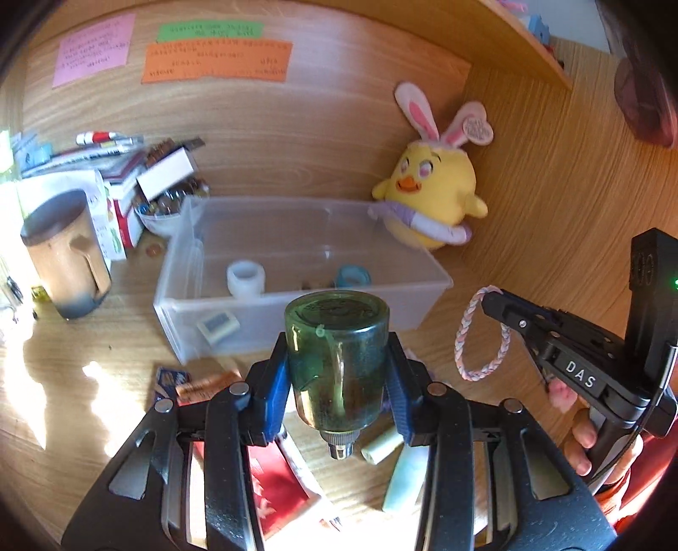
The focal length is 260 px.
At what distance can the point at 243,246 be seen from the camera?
317mm

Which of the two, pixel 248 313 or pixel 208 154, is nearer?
pixel 248 313

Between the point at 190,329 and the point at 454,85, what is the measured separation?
0.534 m

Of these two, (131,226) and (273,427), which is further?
(131,226)

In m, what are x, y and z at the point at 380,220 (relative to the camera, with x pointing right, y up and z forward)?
(0.057, 0.075, 0.354)

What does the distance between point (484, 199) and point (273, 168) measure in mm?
348

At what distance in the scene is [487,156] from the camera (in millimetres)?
350

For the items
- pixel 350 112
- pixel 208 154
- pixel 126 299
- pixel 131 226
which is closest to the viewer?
pixel 126 299

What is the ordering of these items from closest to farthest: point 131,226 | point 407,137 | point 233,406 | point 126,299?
point 233,406, point 126,299, point 131,226, point 407,137

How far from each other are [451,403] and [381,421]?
0.154 meters

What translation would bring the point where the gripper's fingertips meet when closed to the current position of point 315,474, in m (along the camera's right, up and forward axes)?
(-0.017, -0.111, 0.018)

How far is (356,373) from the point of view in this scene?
0.088m

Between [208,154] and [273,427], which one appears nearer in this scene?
[273,427]

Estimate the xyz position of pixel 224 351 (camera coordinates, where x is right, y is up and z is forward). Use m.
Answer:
(-0.100, -0.067, 0.204)

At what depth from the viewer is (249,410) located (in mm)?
69

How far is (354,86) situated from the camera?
321mm

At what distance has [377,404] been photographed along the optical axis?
96mm

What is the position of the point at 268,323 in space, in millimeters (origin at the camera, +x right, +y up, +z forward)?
(-55, -38, 193)

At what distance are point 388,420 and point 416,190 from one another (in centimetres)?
29.8

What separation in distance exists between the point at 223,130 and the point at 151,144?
11.2cm

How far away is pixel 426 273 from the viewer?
0.273 meters

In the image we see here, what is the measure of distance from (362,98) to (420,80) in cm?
11.5

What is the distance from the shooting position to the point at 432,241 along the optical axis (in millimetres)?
362

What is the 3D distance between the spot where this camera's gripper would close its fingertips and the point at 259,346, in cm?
11.4

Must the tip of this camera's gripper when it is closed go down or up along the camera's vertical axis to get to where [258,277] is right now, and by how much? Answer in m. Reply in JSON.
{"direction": "up", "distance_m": 0.032}

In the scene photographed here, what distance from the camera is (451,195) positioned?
33.1 cm

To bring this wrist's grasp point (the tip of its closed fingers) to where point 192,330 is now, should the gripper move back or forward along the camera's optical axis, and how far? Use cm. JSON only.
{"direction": "forward", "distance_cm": 4.0}
